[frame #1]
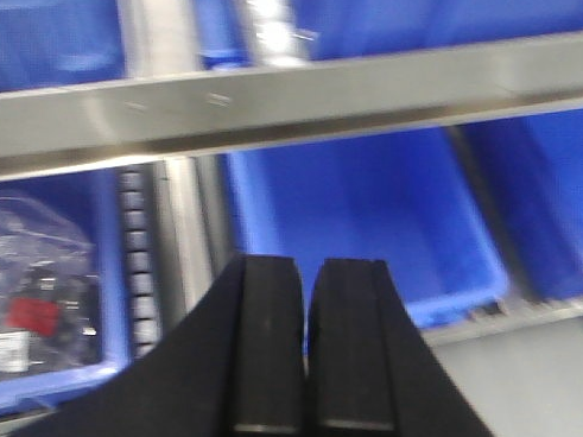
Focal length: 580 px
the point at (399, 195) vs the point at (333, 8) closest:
point at (333, 8)
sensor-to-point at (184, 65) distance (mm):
380
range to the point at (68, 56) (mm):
347
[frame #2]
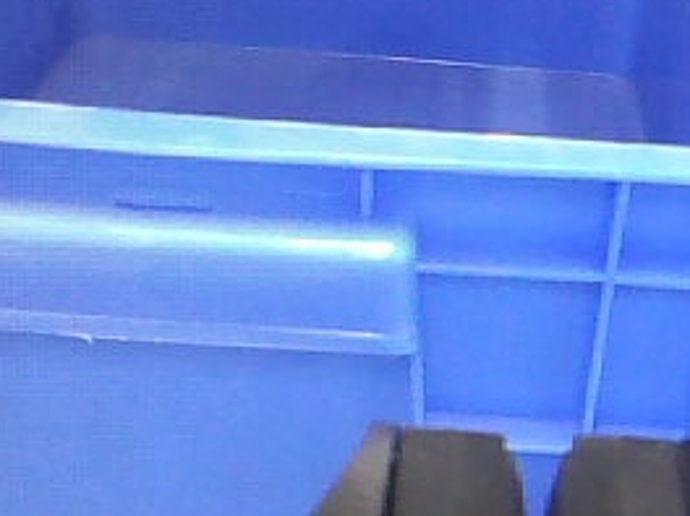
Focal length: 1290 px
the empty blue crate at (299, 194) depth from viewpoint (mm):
272
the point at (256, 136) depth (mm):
267
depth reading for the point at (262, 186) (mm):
271
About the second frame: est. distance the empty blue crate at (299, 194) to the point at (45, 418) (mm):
91
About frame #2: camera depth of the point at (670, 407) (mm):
306
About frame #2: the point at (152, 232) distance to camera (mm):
274
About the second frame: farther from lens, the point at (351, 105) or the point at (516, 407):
point at (351, 105)
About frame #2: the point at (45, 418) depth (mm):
316
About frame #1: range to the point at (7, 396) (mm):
638
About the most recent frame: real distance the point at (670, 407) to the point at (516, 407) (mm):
37
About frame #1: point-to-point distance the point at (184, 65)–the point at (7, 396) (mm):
447
